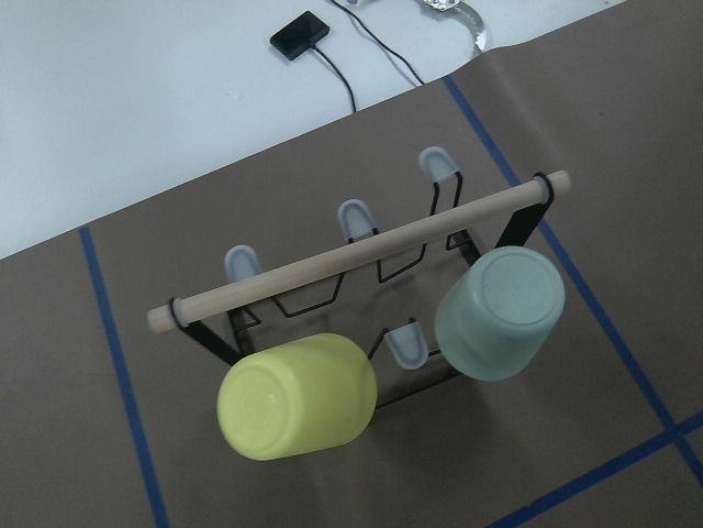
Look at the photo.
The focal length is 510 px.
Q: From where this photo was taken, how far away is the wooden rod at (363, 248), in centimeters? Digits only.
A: 28.2
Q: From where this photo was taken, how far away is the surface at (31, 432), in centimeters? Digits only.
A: 43.0
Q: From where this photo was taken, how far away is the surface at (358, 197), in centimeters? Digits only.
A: 49.9
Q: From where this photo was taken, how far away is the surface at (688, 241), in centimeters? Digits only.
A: 47.1
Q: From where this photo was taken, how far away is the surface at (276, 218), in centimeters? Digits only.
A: 49.4
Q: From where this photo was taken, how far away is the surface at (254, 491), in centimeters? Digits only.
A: 41.0
